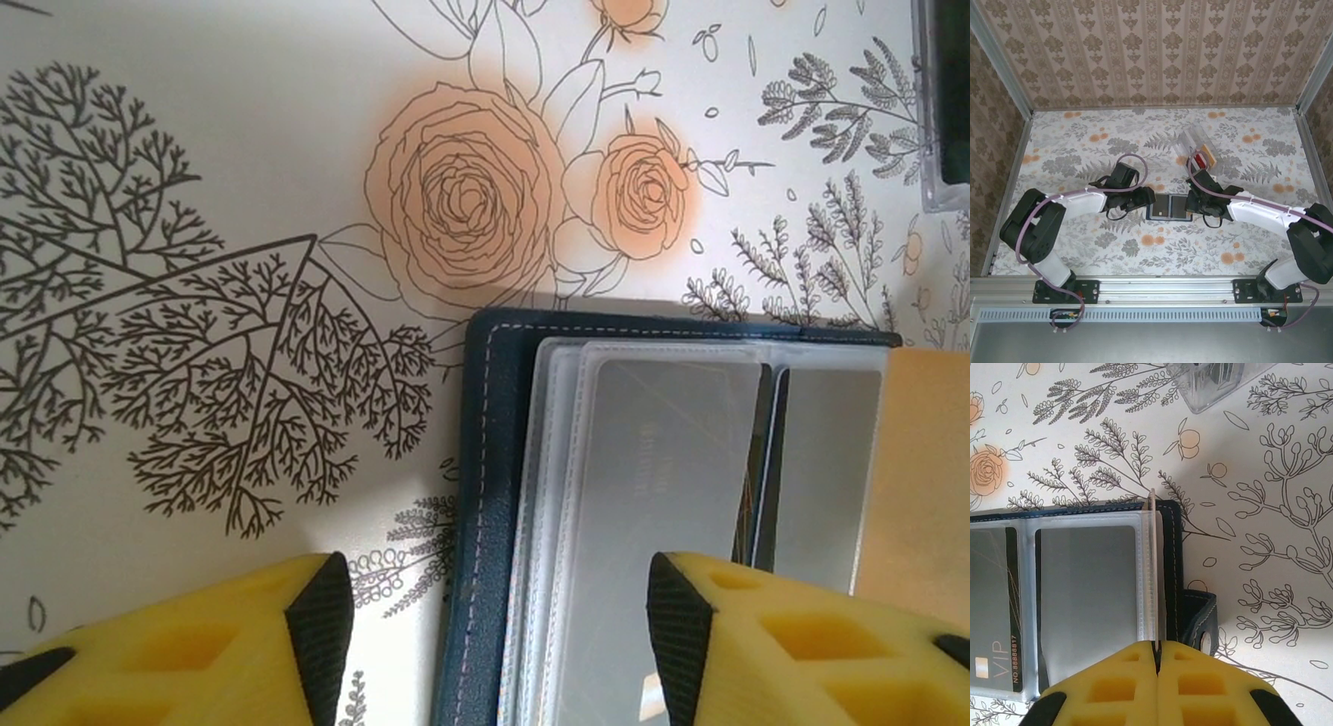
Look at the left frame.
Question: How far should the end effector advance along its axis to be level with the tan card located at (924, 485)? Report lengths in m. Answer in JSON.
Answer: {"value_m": 0.070}

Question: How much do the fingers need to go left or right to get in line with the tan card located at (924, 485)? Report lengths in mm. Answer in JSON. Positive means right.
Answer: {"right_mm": 125}

